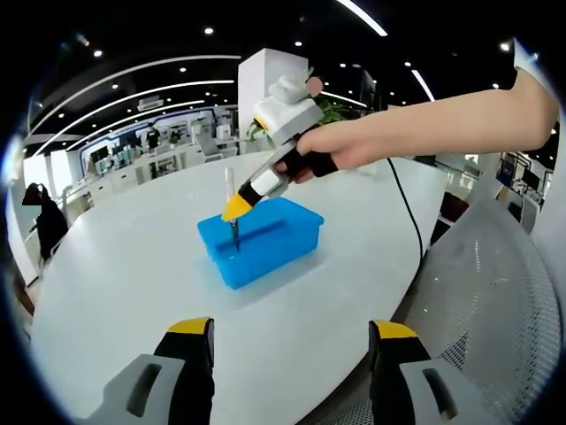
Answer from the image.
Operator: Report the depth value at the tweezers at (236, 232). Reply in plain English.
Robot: The tweezers at (236, 232) sit about 10.4 inches away.
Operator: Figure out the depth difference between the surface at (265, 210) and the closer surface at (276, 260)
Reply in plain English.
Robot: The surface at (265, 210) sits 3.4 inches further back.
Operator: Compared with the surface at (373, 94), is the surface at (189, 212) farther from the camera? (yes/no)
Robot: no
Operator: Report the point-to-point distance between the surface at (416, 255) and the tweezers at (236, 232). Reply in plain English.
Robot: Around 12.2 inches, point to point.
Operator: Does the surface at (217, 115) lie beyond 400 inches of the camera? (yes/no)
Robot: no
